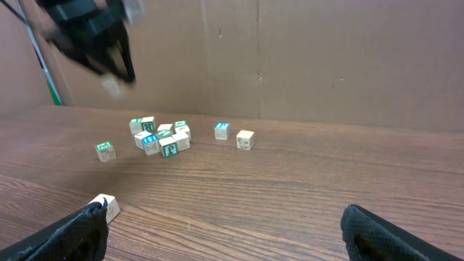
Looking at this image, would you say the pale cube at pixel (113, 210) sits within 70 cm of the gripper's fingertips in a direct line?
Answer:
Yes.
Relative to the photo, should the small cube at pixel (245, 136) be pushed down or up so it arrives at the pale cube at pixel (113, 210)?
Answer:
Down.
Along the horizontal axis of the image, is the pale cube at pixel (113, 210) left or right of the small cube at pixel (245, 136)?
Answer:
Left.
